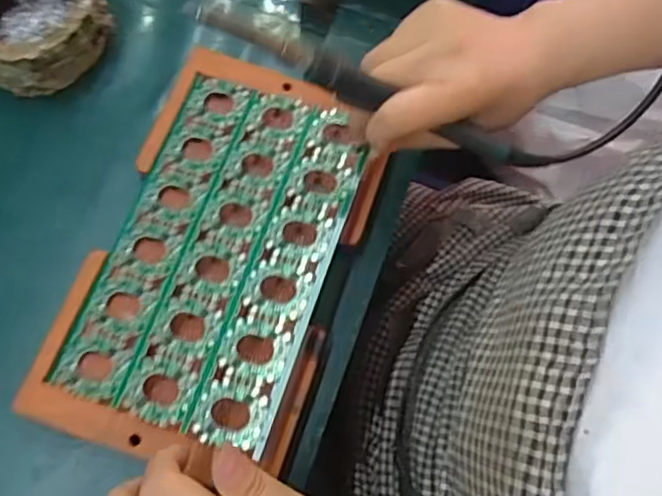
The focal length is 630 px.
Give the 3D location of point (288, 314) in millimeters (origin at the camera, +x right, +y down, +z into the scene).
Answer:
(-23, 35, 333)

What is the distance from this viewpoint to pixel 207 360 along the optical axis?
12.84 inches

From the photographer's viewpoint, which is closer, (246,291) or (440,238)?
(246,291)

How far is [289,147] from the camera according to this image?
0.373 meters

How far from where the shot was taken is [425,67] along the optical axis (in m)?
0.309

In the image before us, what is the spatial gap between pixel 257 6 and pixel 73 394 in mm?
276

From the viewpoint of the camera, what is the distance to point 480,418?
1.088 feet

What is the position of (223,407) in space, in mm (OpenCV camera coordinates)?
(-54, 79, 315)

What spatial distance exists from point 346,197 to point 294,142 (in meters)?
0.049

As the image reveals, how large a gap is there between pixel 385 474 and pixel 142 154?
0.853 ft

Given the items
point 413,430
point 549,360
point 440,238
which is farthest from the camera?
point 440,238

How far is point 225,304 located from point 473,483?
0.508 feet

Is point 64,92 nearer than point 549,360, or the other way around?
point 549,360

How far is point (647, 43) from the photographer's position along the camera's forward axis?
355 mm

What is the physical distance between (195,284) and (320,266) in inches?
2.69

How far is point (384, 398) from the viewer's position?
0.441 metres

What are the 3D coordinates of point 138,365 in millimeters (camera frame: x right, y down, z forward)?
(-101, 62, 329)

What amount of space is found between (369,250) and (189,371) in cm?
13.0

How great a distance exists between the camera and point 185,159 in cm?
37.3

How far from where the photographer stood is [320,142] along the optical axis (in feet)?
1.223

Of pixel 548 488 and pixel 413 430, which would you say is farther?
pixel 413 430

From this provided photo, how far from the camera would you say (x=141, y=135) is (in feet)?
1.280

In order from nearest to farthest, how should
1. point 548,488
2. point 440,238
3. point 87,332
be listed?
point 548,488
point 87,332
point 440,238
